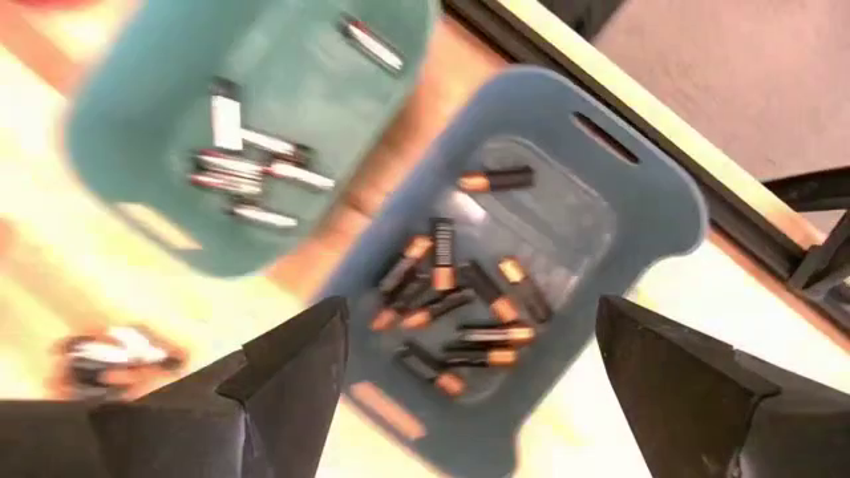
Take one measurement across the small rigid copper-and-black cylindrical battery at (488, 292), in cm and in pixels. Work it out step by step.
Real span ≈ 5.0 cm
Edge pixels: (464, 265), (514, 320)
Span in pixels = √((514 − 464)² + (320 − 265)²) = 74 px
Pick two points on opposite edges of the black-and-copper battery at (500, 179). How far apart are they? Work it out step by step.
Real span ≈ 5.2 cm
Edge pixels: (457, 183), (534, 176)
Span in pixels = √((534 − 457)² + (183 − 176)²) = 77 px
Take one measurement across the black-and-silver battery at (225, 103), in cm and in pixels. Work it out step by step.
Real span ≈ 5.0 cm
Edge pixels: (224, 78), (228, 150)
Span in pixels = √((228 − 224)² + (150 − 78)²) = 72 px
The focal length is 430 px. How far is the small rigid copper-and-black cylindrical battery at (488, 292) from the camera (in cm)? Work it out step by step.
Distance from the camera = focal length × real span / span in pixels = 430 × 5.0 / 74 = 29.1 cm
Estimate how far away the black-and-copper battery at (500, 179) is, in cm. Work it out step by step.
Distance from the camera = focal length × real span / span in pixels = 430 × 5.2 / 77 = 29.0 cm
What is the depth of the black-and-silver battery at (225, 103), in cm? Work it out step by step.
Distance from the camera = focal length × real span / span in pixels = 430 × 5.0 / 72 = 29.9 cm
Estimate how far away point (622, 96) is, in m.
0.281
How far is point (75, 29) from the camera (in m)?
0.306
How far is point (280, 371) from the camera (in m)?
0.069
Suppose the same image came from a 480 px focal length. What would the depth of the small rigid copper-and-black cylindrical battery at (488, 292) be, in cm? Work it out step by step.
Distance from the camera = focal length × real span / span in pixels = 480 × 5.0 / 74 = 32.4 cm
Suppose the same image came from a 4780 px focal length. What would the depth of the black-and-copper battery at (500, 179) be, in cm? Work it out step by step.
Distance from the camera = focal length × real span / span in pixels = 4780 × 5.2 / 77 = 322.8 cm
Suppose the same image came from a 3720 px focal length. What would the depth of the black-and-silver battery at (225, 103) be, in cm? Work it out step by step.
Distance from the camera = focal length × real span / span in pixels = 3720 × 5.0 / 72 = 258.3 cm
